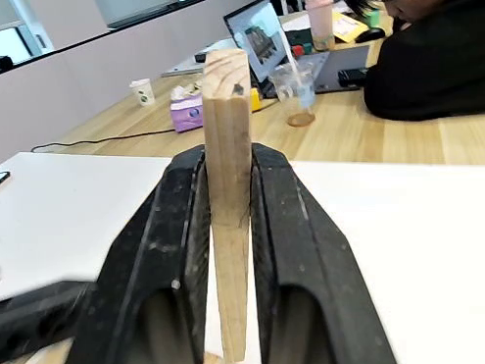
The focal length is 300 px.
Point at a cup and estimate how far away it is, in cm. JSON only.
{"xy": [302, 98], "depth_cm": 65.2}
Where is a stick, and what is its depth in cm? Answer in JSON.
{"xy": [225, 74], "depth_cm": 8.6}
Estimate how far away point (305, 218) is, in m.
0.063
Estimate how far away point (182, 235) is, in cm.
6.0
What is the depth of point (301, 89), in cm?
64.2
